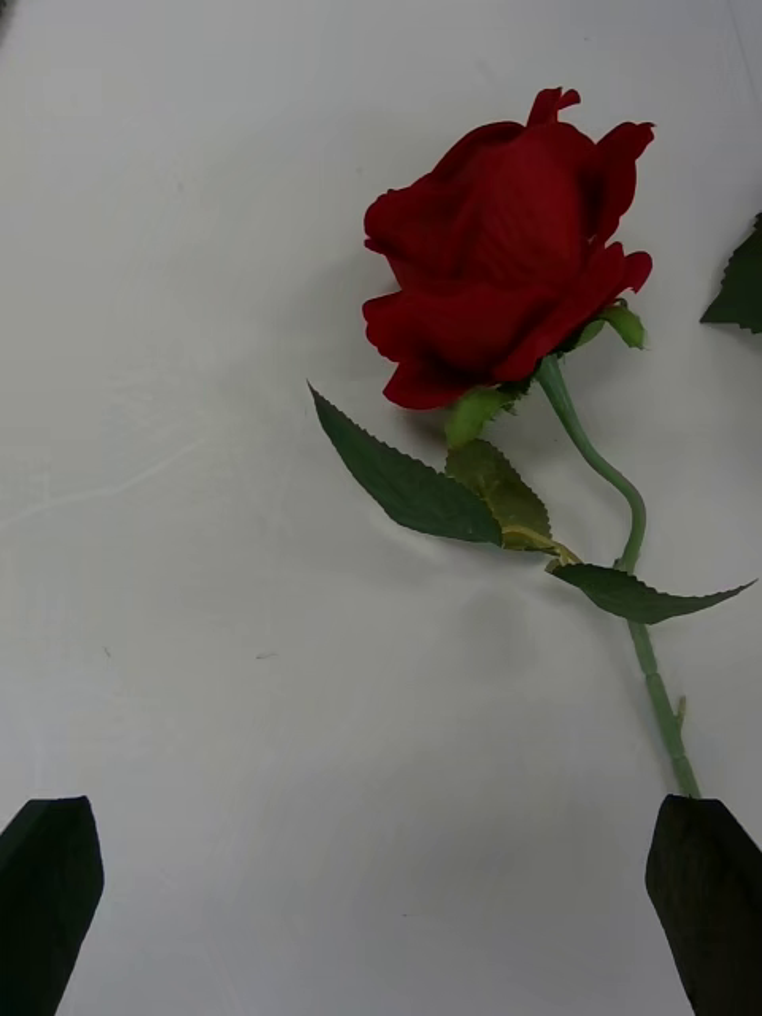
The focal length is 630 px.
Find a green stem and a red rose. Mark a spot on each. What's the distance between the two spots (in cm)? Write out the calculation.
Green stem: at (551, 378), depth ≈ 19.3 cm
Red rose: at (507, 248), depth ≈ 15.1 cm
Gap in the image plane ≈ 3.2 cm
Depth gap = 19.3 - 15.1 = 4.2 cm
Distance = √(gap in the image plane² + depth gap²) = √(3.2² + 4.2²) = 5.3 cm
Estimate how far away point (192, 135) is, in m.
0.209
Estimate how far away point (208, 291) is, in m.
0.211
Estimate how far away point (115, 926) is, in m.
0.213
